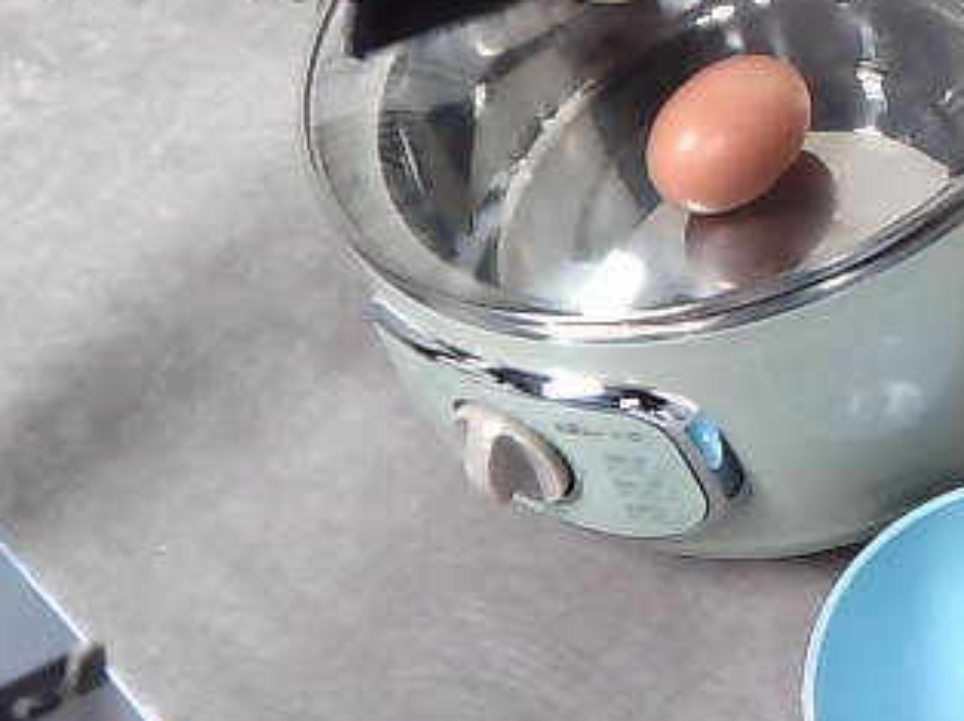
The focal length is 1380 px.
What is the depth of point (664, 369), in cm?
34.2
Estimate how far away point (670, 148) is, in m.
0.440
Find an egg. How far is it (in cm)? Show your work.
Location: (729, 130)
Edges: (664, 197), (794, 67)
Size in pixels = sqrt((794 - 664)^2 + (197 - 67)^2) = 184 px
Physical size: about 5.8 cm
Distance from the camera = focal length * physical size / size in pixels = 1380 * 5.8 / 184 = 43.5 cm
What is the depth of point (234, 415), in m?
0.555
